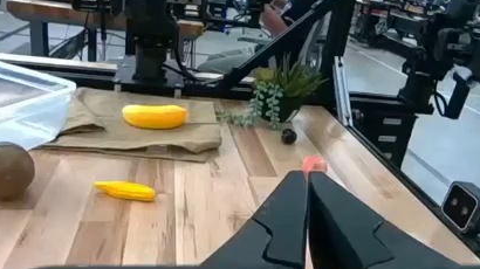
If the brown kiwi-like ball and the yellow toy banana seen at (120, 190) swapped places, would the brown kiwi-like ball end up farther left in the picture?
no
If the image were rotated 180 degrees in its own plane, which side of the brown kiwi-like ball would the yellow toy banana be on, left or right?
left
